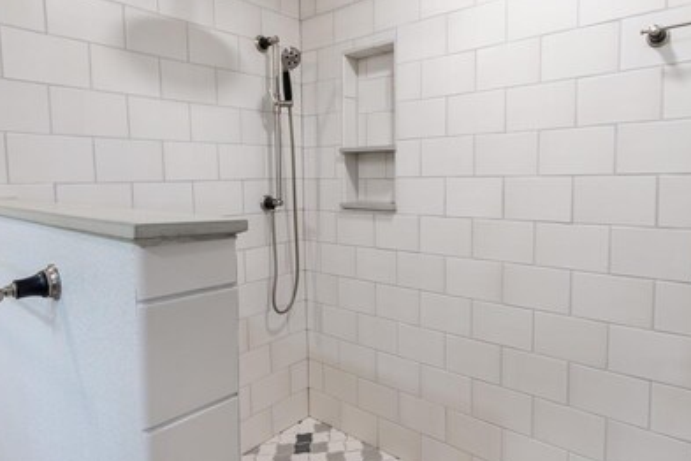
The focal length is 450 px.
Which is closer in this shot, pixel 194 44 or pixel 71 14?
pixel 71 14

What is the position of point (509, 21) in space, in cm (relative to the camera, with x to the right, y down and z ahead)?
(51, -65, 135)

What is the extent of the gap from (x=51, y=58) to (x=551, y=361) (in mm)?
1728

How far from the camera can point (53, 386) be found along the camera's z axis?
2.43 ft

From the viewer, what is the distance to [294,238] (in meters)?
2.02

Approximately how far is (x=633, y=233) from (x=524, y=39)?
2.13 ft

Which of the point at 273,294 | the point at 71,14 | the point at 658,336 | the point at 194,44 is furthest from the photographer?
the point at 273,294

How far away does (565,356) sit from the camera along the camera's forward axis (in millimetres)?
1334

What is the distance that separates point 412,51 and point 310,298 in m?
1.15

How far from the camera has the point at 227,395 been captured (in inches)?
23.9

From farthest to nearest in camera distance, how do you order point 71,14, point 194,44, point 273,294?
1. point 273,294
2. point 194,44
3. point 71,14

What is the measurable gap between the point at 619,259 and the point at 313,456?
4.52 feet

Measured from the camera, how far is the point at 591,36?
1199 mm

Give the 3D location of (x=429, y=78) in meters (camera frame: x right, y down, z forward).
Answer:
(0.30, -0.54, 1.56)

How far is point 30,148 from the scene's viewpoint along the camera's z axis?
132cm

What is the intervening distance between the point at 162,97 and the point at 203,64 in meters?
0.21

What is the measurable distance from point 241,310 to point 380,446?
792 millimetres

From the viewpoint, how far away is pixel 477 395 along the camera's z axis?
1550mm

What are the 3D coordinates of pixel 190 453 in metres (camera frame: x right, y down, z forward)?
(-0.19, 0.27, 0.58)

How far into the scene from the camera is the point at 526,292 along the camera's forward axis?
140 centimetres

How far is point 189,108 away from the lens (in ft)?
5.45

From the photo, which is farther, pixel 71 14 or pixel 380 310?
pixel 380 310
